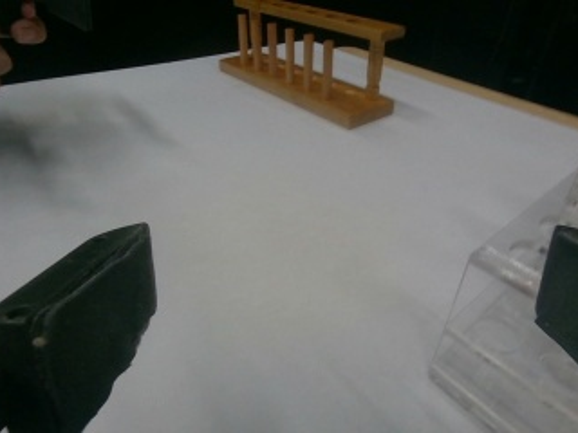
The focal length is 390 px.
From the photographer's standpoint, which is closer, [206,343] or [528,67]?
[206,343]

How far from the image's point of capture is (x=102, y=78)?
1.640 ft

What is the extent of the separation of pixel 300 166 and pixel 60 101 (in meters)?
0.295

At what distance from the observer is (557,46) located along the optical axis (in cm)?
141.9

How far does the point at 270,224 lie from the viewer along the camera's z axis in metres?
0.259

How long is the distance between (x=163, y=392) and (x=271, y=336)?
0.172 ft

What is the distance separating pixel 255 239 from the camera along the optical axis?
0.812 feet

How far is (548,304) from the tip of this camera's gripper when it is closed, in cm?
5.3

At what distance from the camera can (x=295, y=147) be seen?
13.80 inches

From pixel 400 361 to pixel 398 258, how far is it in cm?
7.0

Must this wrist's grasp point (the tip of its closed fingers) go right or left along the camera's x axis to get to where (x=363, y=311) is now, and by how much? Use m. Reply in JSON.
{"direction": "right", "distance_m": 0.025}

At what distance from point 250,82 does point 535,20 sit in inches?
55.64

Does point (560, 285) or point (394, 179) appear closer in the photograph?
point (560, 285)

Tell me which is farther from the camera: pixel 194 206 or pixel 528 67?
pixel 528 67

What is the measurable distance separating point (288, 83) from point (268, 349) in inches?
12.99

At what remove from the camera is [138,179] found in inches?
12.00

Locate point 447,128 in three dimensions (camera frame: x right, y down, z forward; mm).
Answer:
(157, -87, 382)

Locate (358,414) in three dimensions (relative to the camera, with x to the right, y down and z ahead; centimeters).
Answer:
(2.8, 8.0, 15.8)

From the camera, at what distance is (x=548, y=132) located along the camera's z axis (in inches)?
14.86

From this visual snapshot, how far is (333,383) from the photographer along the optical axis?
16.8 centimetres

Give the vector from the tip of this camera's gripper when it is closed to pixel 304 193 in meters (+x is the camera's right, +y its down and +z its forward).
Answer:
(-0.002, -0.023, 0.178)

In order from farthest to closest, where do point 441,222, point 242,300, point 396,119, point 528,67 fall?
point 528,67, point 396,119, point 441,222, point 242,300

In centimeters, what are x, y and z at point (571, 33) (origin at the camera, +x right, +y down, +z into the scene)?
(105.1, -68.2, 140.6)

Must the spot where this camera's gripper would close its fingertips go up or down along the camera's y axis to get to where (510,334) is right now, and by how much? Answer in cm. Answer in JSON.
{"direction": "down", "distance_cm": 3.3}

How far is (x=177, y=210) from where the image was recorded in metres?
0.273

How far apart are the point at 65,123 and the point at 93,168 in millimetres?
107

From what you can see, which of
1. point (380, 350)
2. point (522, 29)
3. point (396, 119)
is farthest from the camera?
point (522, 29)
